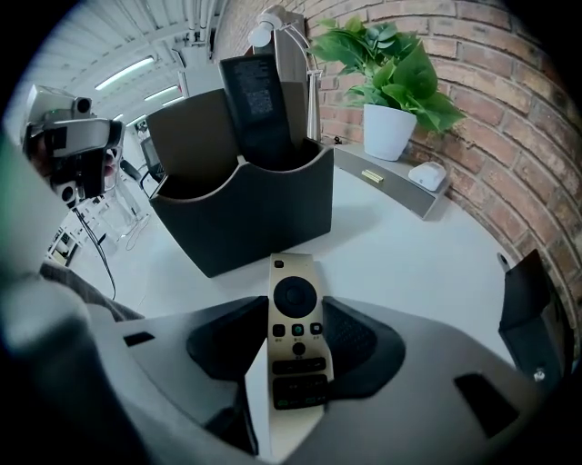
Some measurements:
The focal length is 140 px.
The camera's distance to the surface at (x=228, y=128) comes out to 10.4 cm.
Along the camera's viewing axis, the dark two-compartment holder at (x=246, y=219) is 11.9 cm out.
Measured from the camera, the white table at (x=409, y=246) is 15.5 cm away.
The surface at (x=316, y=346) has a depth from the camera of 8.0 cm.
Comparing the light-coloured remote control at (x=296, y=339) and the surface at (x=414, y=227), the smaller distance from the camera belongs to the light-coloured remote control at (x=296, y=339).
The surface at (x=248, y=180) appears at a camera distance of 10.0 cm.
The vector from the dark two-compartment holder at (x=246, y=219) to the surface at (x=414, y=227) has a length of 23.4 cm.
